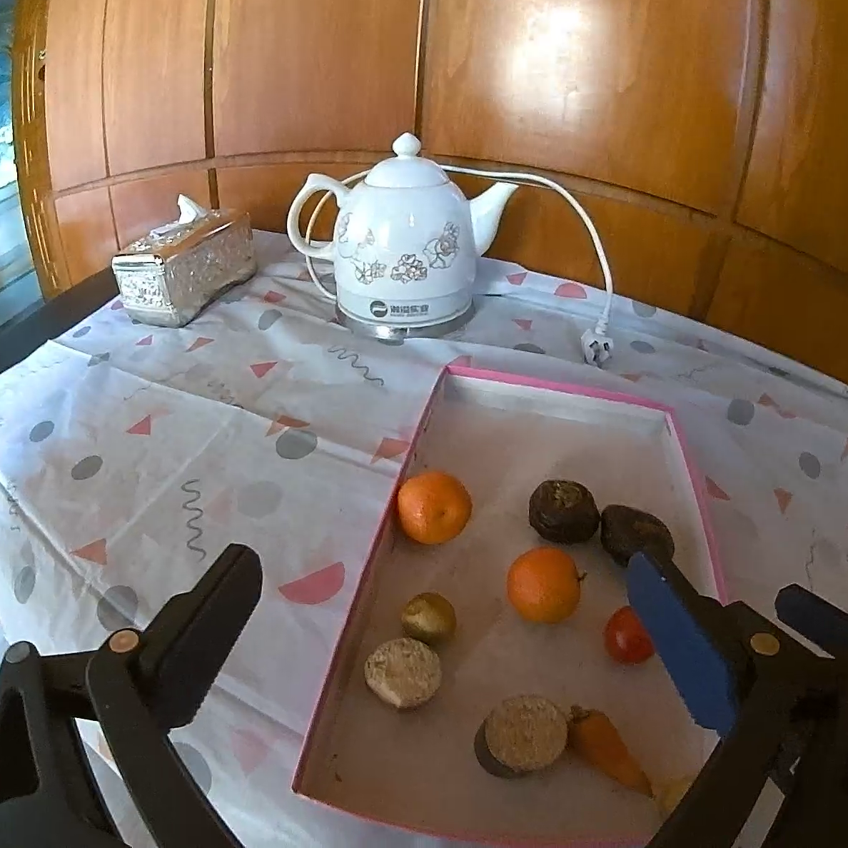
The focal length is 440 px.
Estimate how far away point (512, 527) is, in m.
0.250
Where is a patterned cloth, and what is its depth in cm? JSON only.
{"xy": [103, 469], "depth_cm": 26.0}
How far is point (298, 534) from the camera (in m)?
0.238
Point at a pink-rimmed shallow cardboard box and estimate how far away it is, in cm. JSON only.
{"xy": [504, 433], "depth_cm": 31.4}
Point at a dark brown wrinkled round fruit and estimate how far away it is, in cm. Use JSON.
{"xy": [563, 511], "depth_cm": 23.3}
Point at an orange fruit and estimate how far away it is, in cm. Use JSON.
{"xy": [432, 505], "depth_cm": 22.2}
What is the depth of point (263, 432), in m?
0.304
